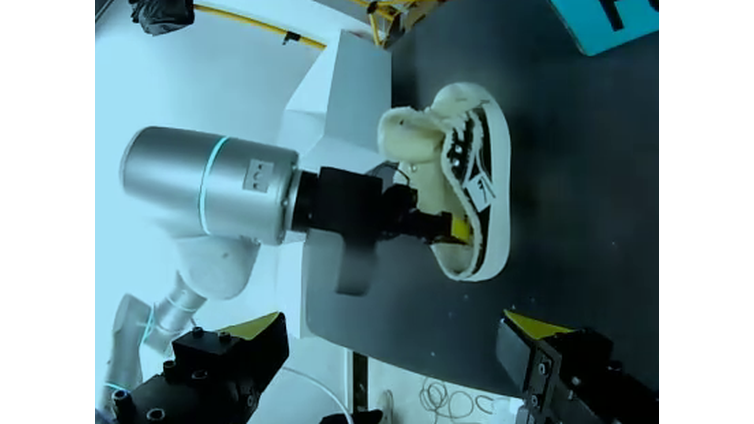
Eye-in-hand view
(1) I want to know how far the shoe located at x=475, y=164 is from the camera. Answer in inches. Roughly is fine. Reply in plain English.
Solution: In this image, the depth of the shoe located at x=475, y=164 is roughly 11 inches.
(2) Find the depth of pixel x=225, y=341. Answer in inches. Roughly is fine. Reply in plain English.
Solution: The distance from the camera to pixel x=225, y=341 is 3 inches.
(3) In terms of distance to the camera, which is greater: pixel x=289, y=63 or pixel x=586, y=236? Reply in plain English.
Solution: Of pixel x=289, y=63 and pixel x=586, y=236, the one with the larger depth is pixel x=289, y=63.
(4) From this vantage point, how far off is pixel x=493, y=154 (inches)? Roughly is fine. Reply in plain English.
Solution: The distance from the camera to pixel x=493, y=154 is 12 inches.
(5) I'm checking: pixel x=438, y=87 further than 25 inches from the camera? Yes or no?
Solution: no
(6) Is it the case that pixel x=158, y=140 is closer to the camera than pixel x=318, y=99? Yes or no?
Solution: yes
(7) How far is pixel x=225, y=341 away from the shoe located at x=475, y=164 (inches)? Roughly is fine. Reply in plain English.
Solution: Taking depth into account, pixel x=225, y=341 and the shoe located at x=475, y=164 are 11 inches apart.
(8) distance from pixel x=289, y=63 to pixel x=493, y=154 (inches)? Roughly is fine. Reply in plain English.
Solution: Pixel x=289, y=63 and pixel x=493, y=154 sit about 79 inches from each other.
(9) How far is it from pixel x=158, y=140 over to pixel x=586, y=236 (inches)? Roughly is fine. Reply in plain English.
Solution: The straight-line distance between pixel x=158, y=140 and pixel x=586, y=236 is 17 inches.
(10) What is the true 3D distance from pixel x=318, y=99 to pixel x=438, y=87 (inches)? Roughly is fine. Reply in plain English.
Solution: The 3D distance between pixel x=318, y=99 and pixel x=438, y=87 comes to 18 inches.
